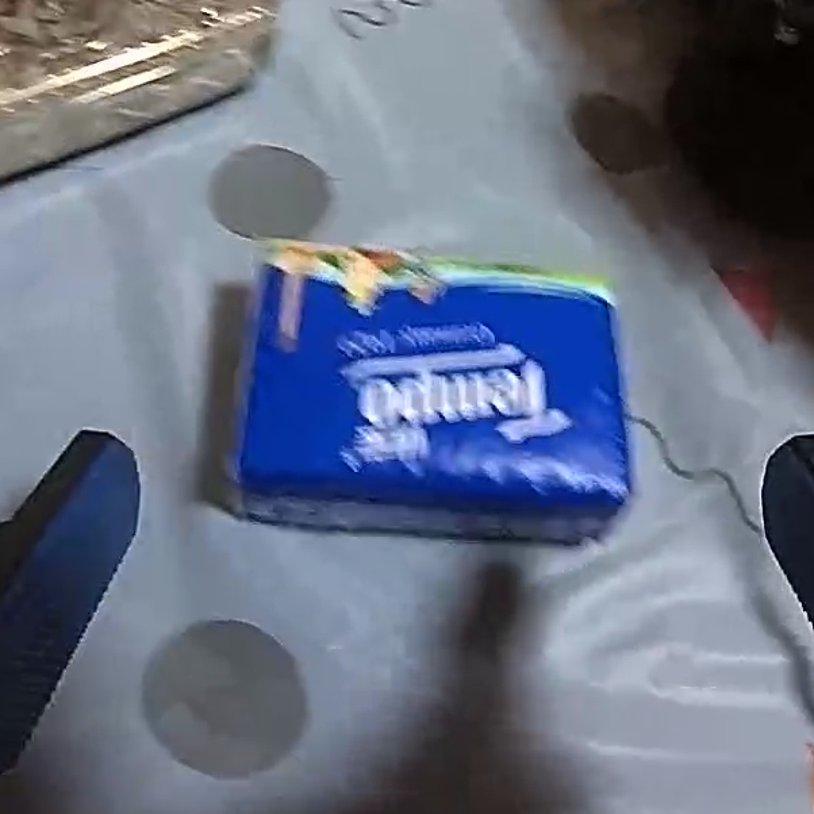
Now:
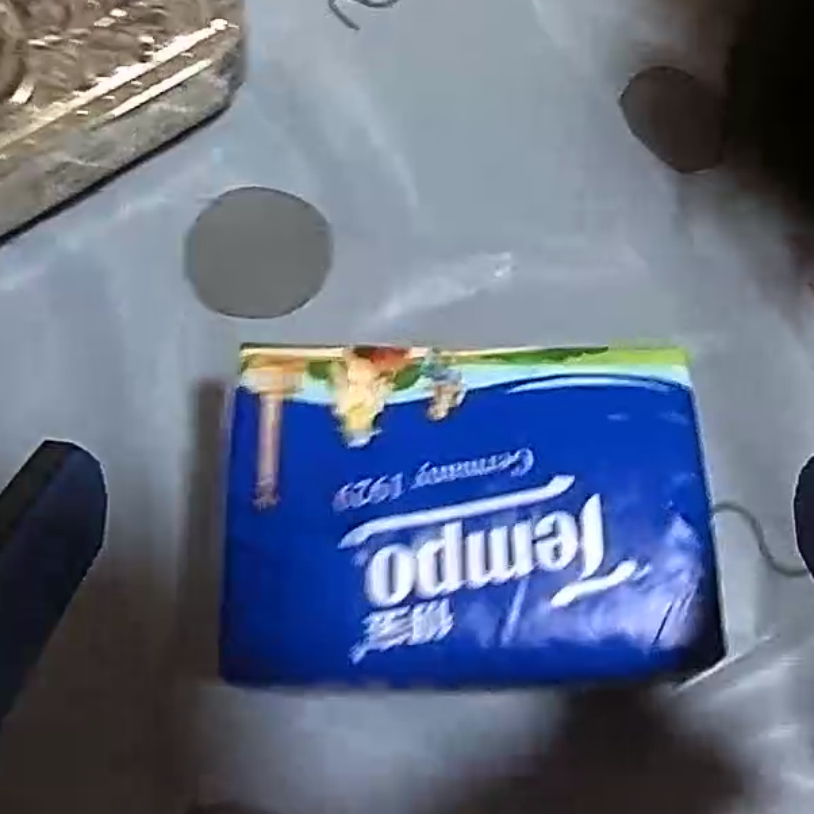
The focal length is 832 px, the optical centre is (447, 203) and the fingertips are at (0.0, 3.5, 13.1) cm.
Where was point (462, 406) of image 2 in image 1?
[440, 297]
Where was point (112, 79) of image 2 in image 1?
[177, 39]
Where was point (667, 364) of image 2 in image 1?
[596, 286]
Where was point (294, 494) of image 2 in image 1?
[307, 340]
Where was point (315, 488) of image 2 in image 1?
[324, 334]
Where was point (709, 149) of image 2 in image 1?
[641, 157]
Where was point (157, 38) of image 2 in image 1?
[216, 12]
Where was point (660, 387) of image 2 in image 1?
[591, 301]
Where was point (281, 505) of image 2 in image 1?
[297, 349]
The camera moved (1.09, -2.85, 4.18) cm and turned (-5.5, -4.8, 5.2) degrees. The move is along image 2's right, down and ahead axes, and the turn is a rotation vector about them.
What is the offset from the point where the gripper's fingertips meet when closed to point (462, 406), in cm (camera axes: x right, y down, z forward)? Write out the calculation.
In image 1: (440, 297)
Lens distortion: small
Without the rotation = (440, 297) rotated by (5.5, 4.8, -5.2) degrees = (515, 214)
Parallax in y = 214 − 406 = -192 px
Pixels from centre = 214 − 203 = 11 px
Depth = (focal length × move down − pixels from centre × move ahead) / parallax = (832 × (-2.85) − 11 × 4.18) / (-192) = (-2371.2 − 45.98) / (-192) = -2417.18 / (-192) = 12.6 cm
Right of the camera = (x − centre x) × depth / focal length = (462 − 447) × 12.6 / 832 = 0.2 cm
Down from the camera = (y − centre y) × depth / focal length = (406 − 203) × 12.6 / 832 = 3.1 cm
Offset = (right, down, depth) − fingertips = (0.2, 3.1, 12.6) − (0.0, 3.5, 13.1) = (0.2, -0.4, -0.5) cm
If I closed now, would that point be between the fingertips? yes
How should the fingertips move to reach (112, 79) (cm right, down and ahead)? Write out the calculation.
In image 1: (177, 39)
Lens distortion: noticeable, but triangulation still works here
Without the rotation = (177, 39) rotated by (5.5, 4.8, -5.2) degrees = (230, -18)
Parallax in x = 230 − 112 = 118 px
Pixels from centre = 230 − 447 = -217 px
Depth = (focal length × move right − pixels from centre × move ahead) / parallax = (832 × 1.09 − (-217) × 4.18) / 118 = (906.88 − (-907.06)) / 118 = 1813.94 / 118 = 15.4 cm
Right of the camera ≈ -6.6 cm
Down from the camera ≈ -2.5 cm
Offset = (right, down, depth) − fingertips = (-6.6, -2.5, 15.4) − (0.0, 3.5, 13.1) = (-6.6, -6.0, 2.3) cm
If I closed now, would that point be between the fingertips? no
